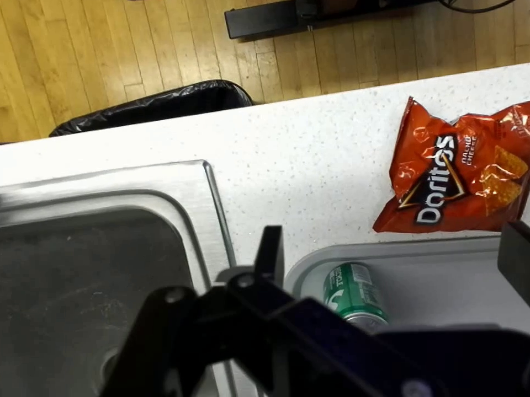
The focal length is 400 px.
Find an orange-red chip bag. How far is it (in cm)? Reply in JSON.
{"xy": [463, 163], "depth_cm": 34.9}
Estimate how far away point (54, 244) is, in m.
0.435
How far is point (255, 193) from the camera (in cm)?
40.1
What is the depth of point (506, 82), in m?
0.380
